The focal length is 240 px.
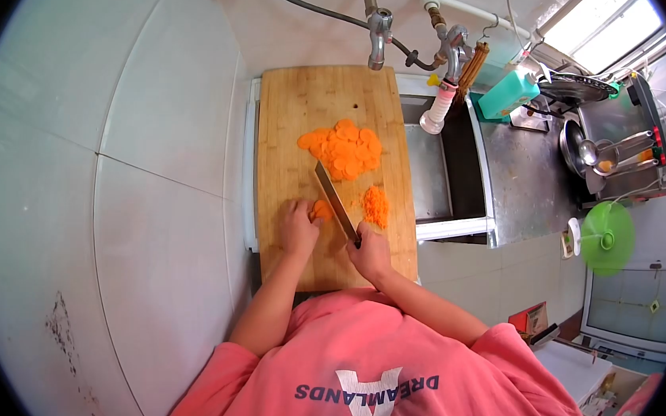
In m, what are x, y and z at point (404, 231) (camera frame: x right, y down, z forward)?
(0.165, 0.056, 0.546)

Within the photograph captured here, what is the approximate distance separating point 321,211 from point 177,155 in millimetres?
319

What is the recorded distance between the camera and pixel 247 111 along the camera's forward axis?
22.24 inches

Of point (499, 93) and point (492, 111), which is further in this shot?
point (492, 111)

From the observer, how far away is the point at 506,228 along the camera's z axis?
589 millimetres

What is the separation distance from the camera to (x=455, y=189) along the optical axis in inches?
29.86

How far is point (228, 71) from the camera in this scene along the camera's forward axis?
0.42 m

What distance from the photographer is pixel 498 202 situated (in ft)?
1.94

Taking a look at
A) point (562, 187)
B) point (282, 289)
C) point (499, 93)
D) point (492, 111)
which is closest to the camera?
point (282, 289)

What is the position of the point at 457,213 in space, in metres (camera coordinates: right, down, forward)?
(0.423, 0.021, 0.751)

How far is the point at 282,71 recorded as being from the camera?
566 mm

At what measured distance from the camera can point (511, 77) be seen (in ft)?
1.45

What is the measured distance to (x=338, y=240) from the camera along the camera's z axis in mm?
539

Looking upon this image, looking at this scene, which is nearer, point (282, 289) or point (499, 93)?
point (282, 289)

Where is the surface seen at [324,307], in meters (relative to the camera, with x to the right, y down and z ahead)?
(-0.015, 0.181, 0.416)

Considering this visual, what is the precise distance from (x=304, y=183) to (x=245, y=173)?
15.1 centimetres

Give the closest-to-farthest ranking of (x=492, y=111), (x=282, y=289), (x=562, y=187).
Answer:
1. (x=282, y=289)
2. (x=492, y=111)
3. (x=562, y=187)

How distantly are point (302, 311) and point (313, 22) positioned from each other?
0.60 m

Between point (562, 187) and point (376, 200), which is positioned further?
point (562, 187)

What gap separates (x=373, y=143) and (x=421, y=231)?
0.797 feet

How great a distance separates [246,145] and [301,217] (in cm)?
25.0

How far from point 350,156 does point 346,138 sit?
0.04m

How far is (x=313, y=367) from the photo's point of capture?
0.739 ft
